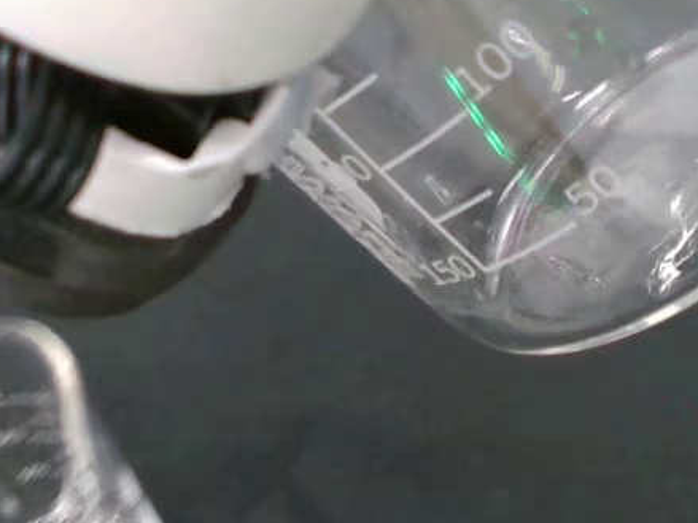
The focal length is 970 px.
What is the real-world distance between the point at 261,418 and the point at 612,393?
0.11 m

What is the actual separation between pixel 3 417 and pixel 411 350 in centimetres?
14.7

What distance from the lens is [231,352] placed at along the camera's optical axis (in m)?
0.35

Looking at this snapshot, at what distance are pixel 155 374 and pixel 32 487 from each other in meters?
0.06

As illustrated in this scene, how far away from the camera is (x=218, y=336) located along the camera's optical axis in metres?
0.35

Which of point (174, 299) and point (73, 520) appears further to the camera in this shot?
point (174, 299)

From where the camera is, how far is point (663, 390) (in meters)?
0.31

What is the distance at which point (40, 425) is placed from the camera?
337 millimetres

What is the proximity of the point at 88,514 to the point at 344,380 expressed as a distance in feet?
0.31

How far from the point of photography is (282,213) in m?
0.39

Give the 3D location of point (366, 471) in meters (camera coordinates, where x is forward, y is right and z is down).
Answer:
(0.303, 0.006, 0.066)

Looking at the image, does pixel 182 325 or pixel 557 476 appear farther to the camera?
pixel 182 325

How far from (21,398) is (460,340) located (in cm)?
15.9

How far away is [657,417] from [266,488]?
12.3 cm

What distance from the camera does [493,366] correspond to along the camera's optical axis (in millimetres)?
323

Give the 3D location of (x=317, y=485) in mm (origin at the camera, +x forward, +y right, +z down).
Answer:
(302, -10, 71)

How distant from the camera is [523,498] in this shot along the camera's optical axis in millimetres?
289

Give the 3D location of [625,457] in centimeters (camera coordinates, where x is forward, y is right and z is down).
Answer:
(29.3, 8.3, 5.9)

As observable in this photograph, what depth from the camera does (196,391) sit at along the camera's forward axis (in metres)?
0.34

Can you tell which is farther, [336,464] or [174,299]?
[174,299]

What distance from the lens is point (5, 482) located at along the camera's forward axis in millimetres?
322
